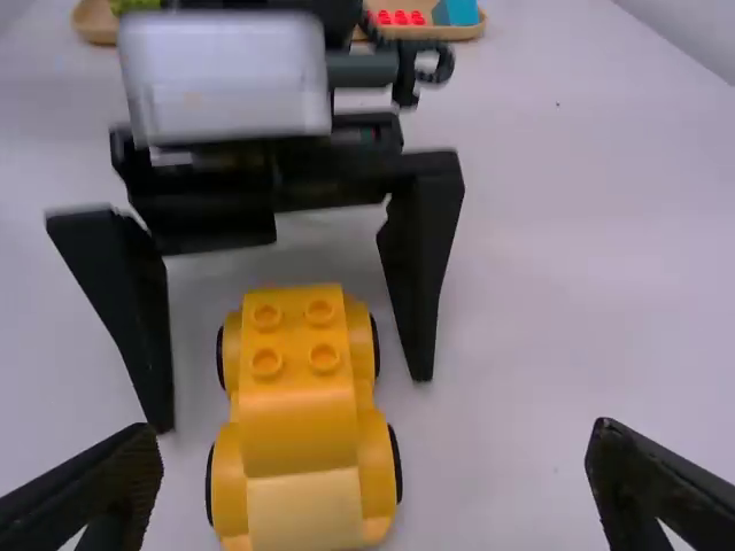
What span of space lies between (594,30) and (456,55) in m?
0.181

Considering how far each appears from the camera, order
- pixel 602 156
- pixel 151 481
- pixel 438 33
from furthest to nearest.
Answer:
pixel 438 33 > pixel 602 156 > pixel 151 481

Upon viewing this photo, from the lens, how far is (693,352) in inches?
8.18

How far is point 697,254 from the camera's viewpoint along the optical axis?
252 mm

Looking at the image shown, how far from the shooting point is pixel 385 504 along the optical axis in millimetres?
130

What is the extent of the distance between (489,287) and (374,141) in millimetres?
103

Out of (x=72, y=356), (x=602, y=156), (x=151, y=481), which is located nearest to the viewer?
(x=151, y=481)

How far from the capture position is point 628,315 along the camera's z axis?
220 mm

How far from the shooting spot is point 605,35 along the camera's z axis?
1.524 feet

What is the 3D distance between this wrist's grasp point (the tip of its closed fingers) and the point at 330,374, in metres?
0.034

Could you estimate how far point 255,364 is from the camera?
0.125 m

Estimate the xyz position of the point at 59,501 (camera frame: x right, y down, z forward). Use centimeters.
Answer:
(-4.6, 3.3, 6.6)

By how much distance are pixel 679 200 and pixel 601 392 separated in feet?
0.552

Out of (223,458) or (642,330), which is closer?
(223,458)

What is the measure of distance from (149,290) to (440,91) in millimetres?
287

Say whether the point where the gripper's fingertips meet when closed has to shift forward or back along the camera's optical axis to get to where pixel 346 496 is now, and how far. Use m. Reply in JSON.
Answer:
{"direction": "forward", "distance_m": 0.030}

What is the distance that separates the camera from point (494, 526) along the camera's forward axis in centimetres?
15.5

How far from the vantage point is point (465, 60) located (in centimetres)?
40.2

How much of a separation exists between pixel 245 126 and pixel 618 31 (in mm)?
523

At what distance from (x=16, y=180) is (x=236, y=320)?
207mm

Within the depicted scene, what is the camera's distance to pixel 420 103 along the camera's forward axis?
1.131 feet

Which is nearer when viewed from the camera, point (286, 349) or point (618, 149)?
point (286, 349)

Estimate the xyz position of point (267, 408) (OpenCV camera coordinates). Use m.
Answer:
(-0.027, 0.034, 0.120)

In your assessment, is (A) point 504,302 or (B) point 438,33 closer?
(A) point 504,302

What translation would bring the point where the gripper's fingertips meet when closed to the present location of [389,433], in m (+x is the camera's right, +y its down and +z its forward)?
(0.006, 0.015, 0.051)

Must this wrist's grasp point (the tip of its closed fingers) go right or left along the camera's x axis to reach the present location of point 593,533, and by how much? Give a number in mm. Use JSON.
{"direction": "right", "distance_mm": 78}

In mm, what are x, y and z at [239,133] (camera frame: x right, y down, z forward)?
(-30, -34, 104)
